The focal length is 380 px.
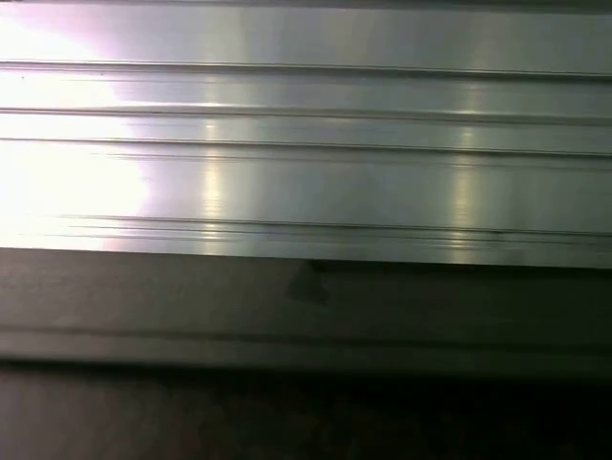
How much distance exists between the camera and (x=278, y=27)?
0.193m

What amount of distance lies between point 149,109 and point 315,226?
10.9 centimetres

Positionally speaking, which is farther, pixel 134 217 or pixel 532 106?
pixel 134 217

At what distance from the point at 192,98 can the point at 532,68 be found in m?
0.171

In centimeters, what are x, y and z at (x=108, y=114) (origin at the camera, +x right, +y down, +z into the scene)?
(-10.5, -6.2, 20.1)

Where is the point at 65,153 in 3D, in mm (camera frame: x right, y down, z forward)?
(-133, -42, 209)

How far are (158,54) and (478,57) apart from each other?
0.532ft

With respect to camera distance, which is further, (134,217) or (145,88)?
(134,217)

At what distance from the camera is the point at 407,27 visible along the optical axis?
0.189 meters

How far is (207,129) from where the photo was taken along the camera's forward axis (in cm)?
20.0

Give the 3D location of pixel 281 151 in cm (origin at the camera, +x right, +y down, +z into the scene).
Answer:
(-1.3, -4.2, 20.5)

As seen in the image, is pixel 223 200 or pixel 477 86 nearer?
pixel 477 86

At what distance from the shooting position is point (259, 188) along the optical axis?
0.214 metres

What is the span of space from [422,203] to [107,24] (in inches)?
7.60

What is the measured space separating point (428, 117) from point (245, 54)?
9.8 cm

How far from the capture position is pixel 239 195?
21.7 cm

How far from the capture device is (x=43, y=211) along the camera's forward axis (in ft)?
0.733

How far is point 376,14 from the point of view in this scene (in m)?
0.190

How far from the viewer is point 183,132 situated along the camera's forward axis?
0.201 metres

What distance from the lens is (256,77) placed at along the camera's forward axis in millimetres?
196

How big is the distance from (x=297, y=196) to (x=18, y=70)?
16.3 cm
